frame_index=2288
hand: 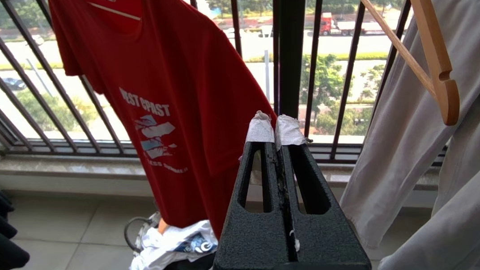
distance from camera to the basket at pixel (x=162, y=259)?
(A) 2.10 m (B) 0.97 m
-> B
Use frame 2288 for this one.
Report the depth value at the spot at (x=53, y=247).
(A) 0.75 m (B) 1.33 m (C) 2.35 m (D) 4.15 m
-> B
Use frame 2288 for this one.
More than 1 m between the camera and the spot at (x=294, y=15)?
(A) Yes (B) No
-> B
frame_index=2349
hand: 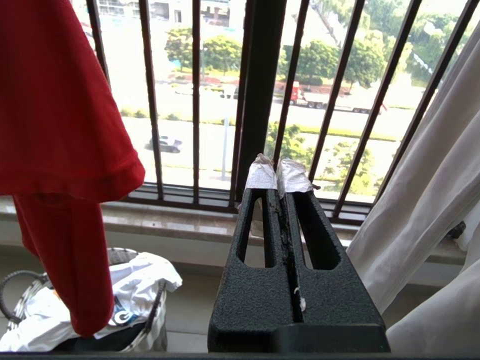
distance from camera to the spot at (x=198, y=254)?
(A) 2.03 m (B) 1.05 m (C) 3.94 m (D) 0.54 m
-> B
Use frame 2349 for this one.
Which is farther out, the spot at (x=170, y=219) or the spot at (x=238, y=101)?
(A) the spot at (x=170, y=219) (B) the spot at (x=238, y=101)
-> A
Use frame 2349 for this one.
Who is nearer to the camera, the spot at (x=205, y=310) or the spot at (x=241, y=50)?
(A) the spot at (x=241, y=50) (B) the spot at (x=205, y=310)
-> A
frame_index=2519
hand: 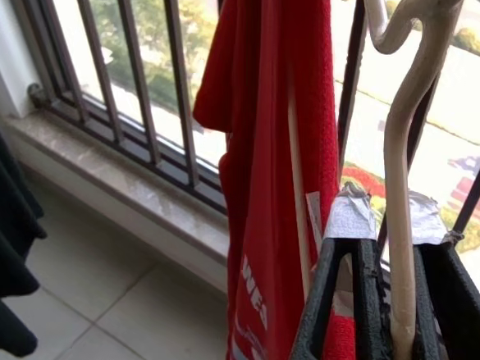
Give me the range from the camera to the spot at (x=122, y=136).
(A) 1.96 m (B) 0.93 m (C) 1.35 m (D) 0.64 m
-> C
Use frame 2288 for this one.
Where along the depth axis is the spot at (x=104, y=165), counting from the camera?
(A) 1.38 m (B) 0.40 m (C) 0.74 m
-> A
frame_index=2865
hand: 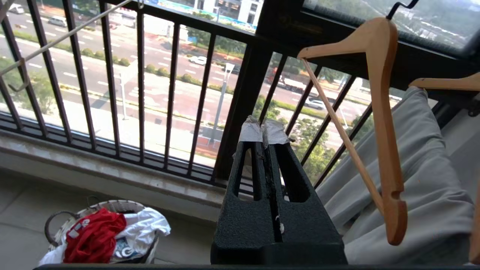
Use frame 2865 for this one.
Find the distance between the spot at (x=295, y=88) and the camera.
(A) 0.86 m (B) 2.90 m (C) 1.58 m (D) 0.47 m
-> A
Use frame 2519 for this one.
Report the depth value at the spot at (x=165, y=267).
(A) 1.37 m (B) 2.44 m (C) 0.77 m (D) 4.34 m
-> A
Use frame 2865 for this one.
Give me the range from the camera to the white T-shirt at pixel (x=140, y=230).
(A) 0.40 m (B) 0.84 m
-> B
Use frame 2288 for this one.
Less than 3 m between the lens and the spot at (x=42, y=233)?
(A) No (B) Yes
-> B
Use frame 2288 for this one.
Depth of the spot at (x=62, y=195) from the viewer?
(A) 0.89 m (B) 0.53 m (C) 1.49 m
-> C
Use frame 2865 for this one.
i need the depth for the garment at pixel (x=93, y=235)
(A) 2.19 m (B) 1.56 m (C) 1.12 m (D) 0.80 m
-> D
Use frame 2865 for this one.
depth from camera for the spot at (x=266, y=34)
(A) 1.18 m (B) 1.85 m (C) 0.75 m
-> C
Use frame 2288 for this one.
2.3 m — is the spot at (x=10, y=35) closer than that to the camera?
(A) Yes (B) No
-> A
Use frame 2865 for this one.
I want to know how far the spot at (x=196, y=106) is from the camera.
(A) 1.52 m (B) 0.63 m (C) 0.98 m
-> C
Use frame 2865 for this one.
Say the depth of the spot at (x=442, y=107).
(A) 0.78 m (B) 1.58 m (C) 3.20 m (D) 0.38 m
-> A
